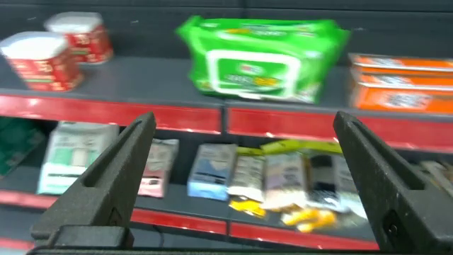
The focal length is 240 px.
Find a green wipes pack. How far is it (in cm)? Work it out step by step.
Pixel: (265, 59)
Edges: (192, 57), (334, 61)
Size in pixels = sqrt((334 - 192)**2 + (61 - 57)**2) = 142 px
Actual size ~ 18.5 cm
Depth = focal length * actual size / size in pixels = 240 * 18.5 / 142 = 31.3 cm
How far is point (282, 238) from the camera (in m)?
0.634
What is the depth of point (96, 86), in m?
0.416
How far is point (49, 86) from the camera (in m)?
0.404
